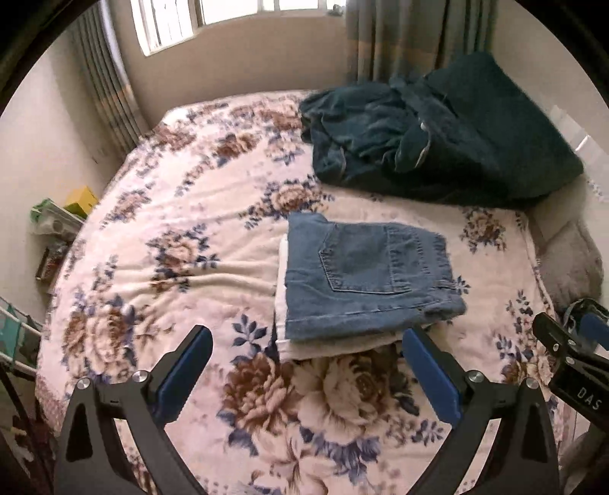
camera to the surface at [288, 81] distance pls
(Unit: inches) Answer in JSON. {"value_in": 46.0}
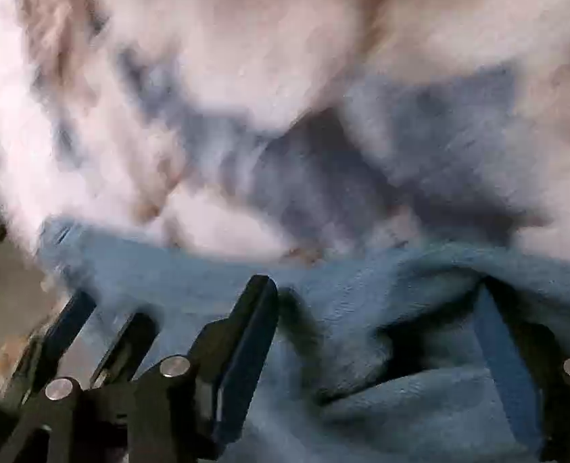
camera to the surface at [258, 59] distance pls
(Unit: inches) Answer in JSON. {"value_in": 6.7}
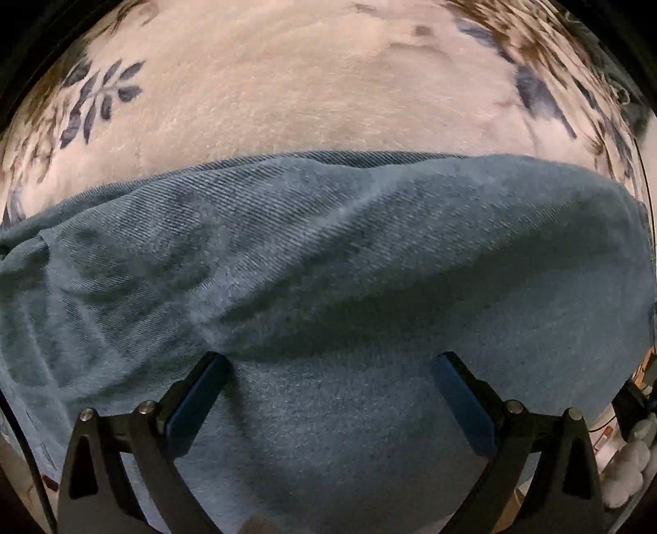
camera to the surface at [202, 345] distance pls
(Unit: inches) Answer in JSON. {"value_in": 5.1}
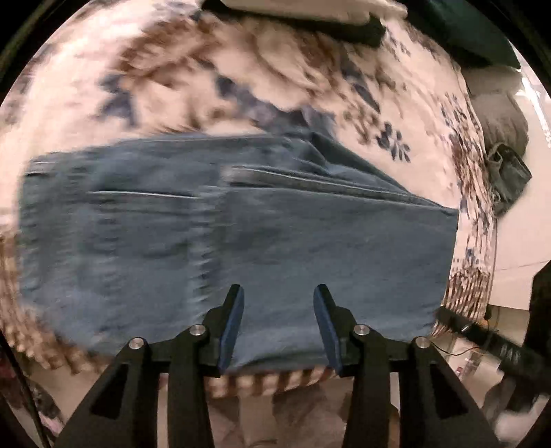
camera to the surface at [139, 186] distance pls
(Unit: inches) Answer in JSON. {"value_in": 4.9}
